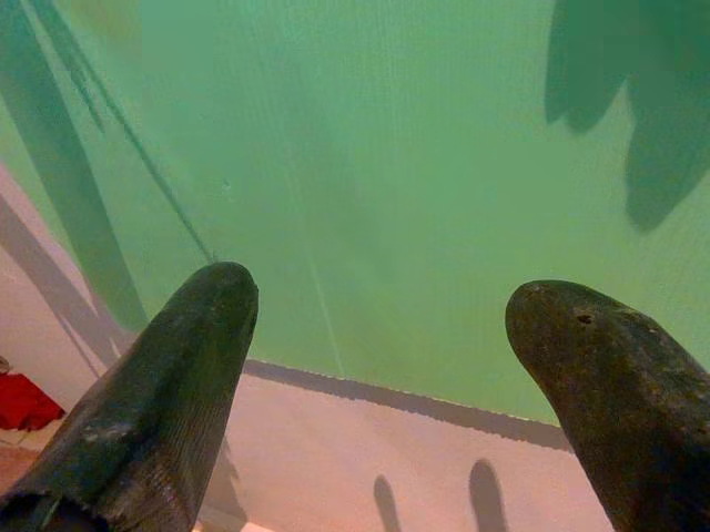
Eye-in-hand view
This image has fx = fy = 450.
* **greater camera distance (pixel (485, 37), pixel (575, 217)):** Pixel (575, 217).
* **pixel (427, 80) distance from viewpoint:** 4.6 inches.
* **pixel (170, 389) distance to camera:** 2.4 inches.
